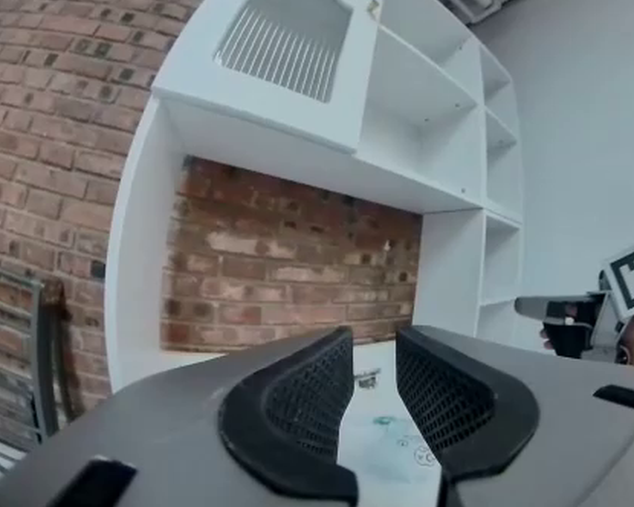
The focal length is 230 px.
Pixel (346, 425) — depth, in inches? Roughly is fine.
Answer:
17 in.
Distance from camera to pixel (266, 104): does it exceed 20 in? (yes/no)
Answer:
No.
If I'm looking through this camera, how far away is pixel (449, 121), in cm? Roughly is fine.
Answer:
57 cm.
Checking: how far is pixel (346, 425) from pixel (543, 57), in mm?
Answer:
1564 mm.
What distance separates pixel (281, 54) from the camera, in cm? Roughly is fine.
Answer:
27 cm.
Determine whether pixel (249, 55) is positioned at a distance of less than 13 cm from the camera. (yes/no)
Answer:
No.
